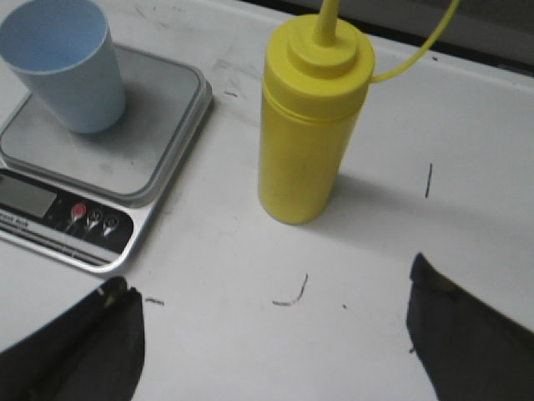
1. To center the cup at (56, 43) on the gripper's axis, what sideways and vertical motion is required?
Left by 16.4 cm, then up by 6.5 cm
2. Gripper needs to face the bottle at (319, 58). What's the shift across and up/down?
Right by 2.5 cm, then up by 6.0 cm
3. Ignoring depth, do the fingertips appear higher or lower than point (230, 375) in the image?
Higher
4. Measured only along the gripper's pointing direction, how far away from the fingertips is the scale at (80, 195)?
21.5 cm
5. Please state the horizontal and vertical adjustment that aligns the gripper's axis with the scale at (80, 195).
Left by 15.5 cm, then down by 5.1 cm
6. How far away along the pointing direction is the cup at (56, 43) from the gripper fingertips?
23.7 cm
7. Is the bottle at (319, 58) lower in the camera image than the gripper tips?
No
